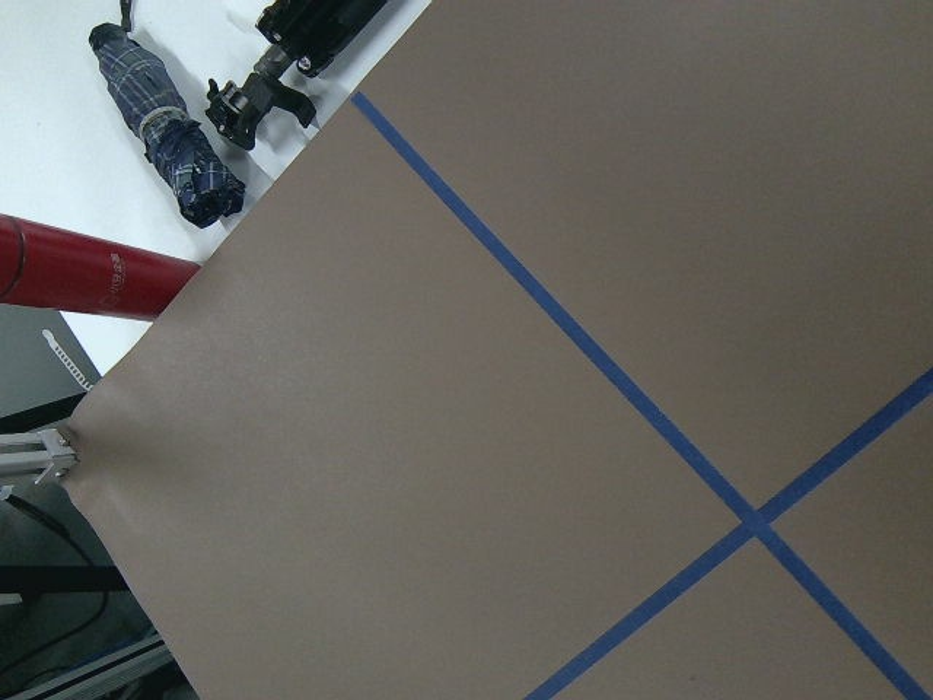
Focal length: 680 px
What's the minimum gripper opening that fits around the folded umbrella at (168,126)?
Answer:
Around 5.1 cm across.
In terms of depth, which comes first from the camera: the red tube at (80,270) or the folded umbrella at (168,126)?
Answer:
That's the red tube.
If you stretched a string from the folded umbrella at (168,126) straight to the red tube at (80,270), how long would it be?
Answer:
approx 17.9 cm
